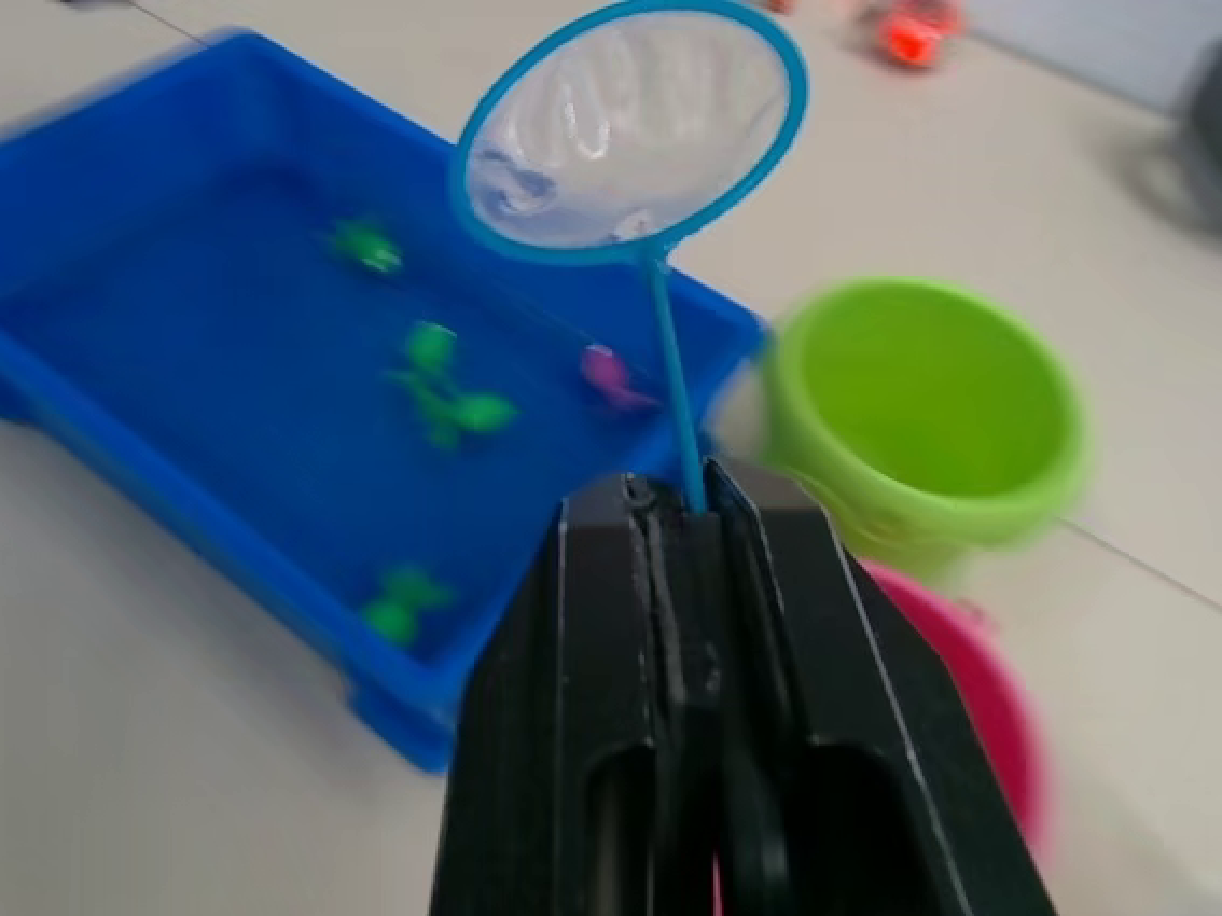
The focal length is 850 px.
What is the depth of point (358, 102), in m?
0.36
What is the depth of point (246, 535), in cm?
25.3
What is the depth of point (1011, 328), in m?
0.31
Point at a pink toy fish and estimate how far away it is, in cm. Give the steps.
Position in the image: (604, 371)
Opposite edges: (584, 350), (640, 407)
Apparent size = √((640 − 584)² + (407 − 350)²) = 80 px
Actual size ≈ 3.4 cm
Distance from the camera = focal length × actual size ÷ apparent size = 850 × 3.4 ÷ 80 = 36.1 cm
